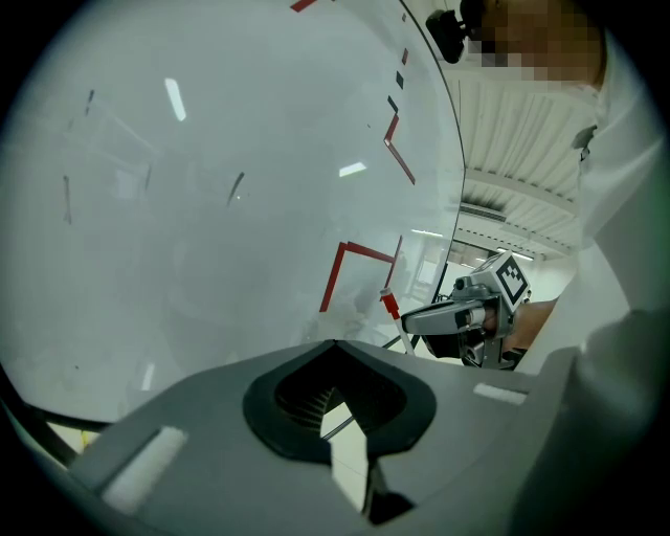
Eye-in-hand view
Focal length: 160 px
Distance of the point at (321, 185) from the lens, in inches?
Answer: I'd estimate 5.0 inches.
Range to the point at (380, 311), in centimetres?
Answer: Close to 29.3 centimetres.
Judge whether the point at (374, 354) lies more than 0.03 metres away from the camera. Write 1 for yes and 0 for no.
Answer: 1
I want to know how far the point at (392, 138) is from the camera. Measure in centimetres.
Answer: I'd estimate 17.2 centimetres.
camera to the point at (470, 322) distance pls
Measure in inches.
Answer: Its depth is about 6.1 inches.
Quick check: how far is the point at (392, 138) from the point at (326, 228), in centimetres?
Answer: Straight line: 16.2 centimetres.
